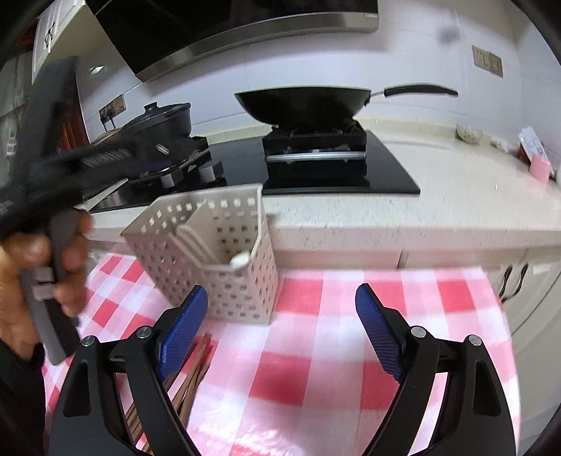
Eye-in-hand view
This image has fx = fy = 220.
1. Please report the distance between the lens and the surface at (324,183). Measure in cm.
31.4cm
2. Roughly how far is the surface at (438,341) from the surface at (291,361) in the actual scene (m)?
0.180m
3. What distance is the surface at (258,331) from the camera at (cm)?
24.1cm
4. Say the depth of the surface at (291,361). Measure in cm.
20.3cm
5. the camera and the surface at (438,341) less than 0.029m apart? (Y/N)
N
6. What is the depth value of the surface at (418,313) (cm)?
21.6cm
